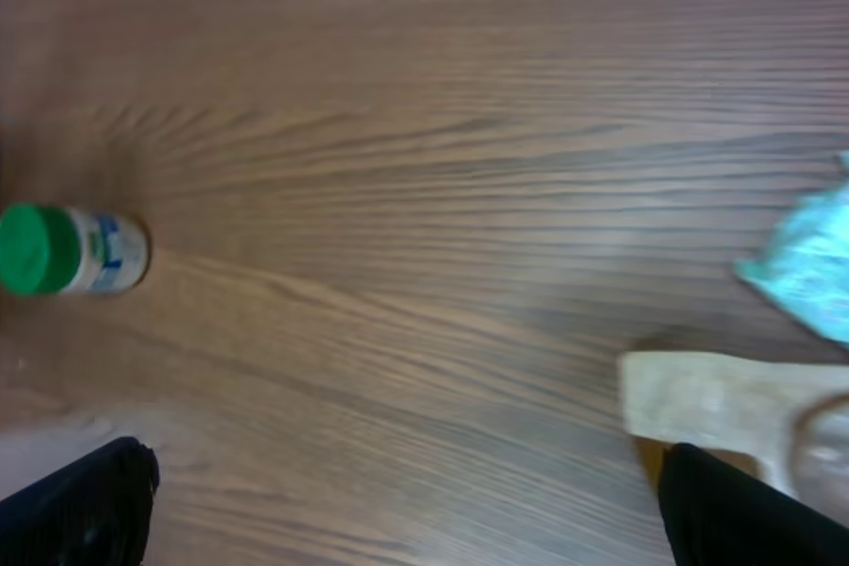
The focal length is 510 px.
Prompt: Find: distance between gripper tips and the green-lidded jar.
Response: approx 37.5 cm

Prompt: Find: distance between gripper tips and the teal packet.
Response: approx 23.4 cm

